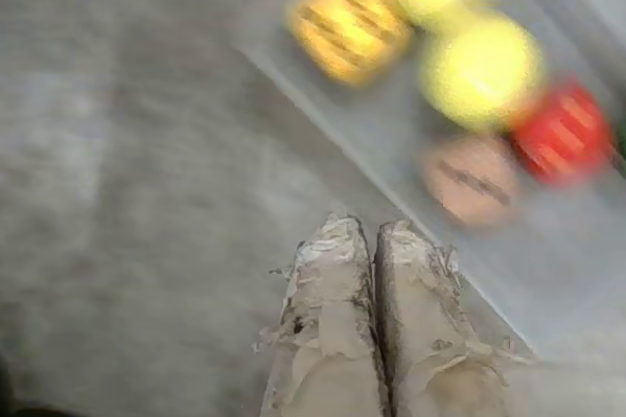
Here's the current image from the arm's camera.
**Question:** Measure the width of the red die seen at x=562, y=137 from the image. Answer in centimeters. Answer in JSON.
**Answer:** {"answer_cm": 5.0}

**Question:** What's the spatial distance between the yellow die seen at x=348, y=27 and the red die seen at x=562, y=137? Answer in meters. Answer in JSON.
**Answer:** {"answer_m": 0.138}

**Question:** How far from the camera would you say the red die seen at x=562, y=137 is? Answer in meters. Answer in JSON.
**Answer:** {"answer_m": 0.388}

